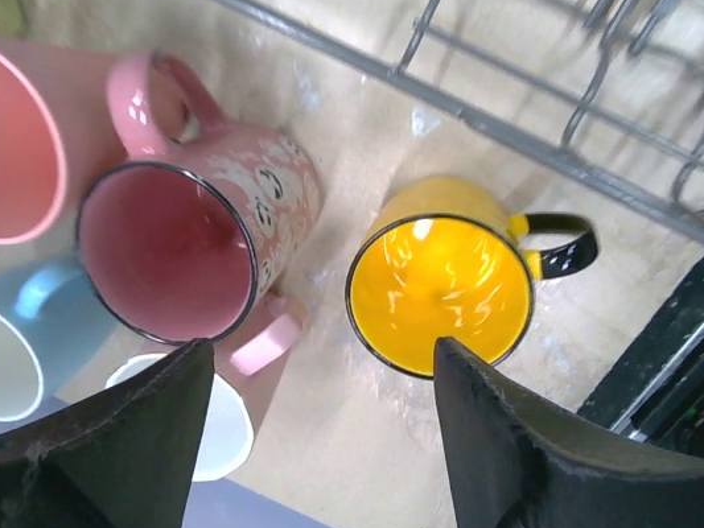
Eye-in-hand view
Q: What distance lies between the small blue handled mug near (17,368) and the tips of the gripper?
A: 28.3cm
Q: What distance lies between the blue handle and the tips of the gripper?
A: 20.1cm
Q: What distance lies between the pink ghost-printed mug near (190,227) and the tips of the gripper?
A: 18.0cm
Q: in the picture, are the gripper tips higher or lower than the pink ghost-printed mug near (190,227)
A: lower
